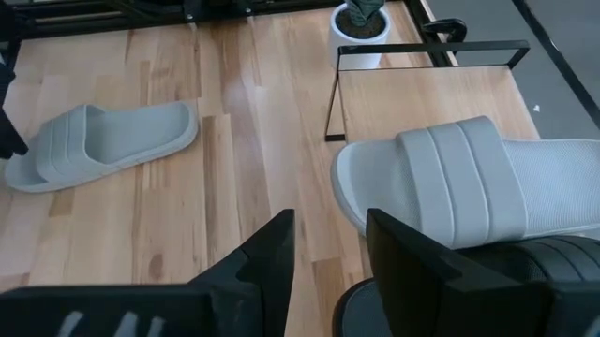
- What is the depth value of the potted plant near (361, 19)?
1. 129.4cm 2. 27.9cm 3. 77.6cm 4. 46.5cm
- 4
- What's the camera's distance to pixel (318, 40)?
1. 28.3cm 2. 56.8cm
- 2
- Tell me how far into the scene pixel (93, 32) sits, measured from the camera.
1. 80.0cm 2. 56.3cm
- 2
- Camera-to-pixel (514, 136) range?
1. 100.3cm 2. 45.7cm 3. 30.8cm 4. 67.7cm
- 3
- Could you estimate how far pixel (298, 188) is from the camera?
1. 44.2cm 2. 20.2cm
- 1
- What's the camera depth reading for pixel (378, 135)?
1. 30.6cm 2. 53.8cm
- 1
- distance camera pixel (514, 235)
1. 46.1cm 2. 21.8cm 3. 31.7cm
- 2
